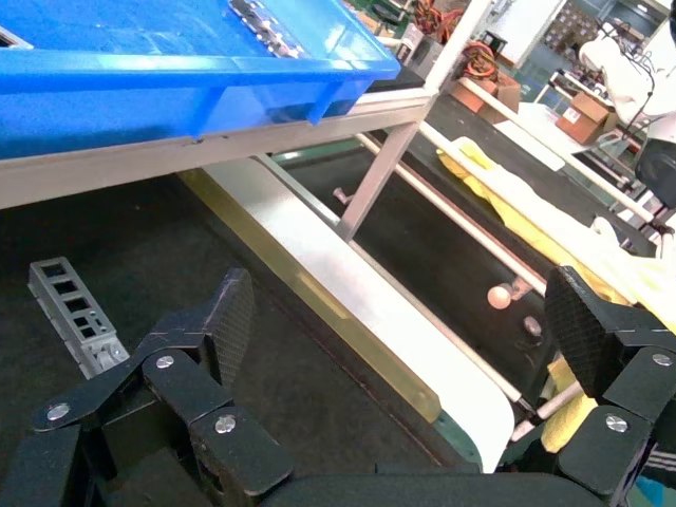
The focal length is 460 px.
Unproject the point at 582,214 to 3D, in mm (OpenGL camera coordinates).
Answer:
(737, 116, -1331)

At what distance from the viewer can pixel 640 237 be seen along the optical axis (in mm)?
1410

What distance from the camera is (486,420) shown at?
58.7 cm

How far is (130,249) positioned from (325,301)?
215 millimetres

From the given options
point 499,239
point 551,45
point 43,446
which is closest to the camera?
point 43,446

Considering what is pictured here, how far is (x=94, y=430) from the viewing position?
96mm

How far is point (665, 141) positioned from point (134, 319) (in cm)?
197.4

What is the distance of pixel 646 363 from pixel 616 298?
97.3cm

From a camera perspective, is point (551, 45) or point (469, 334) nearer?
point (469, 334)

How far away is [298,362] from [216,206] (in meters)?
0.222

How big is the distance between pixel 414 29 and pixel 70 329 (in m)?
1.500

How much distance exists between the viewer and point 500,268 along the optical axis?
1702 millimetres

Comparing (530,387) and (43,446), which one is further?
(530,387)

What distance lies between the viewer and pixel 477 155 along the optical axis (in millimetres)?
1139

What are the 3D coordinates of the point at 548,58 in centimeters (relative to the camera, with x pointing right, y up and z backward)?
(215.4, 199.4, -454.8)

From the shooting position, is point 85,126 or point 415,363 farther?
point 415,363

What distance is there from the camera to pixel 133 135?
0.936 feet

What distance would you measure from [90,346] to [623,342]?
36.0 cm

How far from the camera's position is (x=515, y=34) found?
13.934 ft

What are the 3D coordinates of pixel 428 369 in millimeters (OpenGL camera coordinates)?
(122, -155, -607)

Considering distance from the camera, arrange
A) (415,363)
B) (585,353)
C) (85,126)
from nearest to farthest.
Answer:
(585,353) → (85,126) → (415,363)

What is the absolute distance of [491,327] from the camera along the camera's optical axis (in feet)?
4.714

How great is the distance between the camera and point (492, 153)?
1.387m
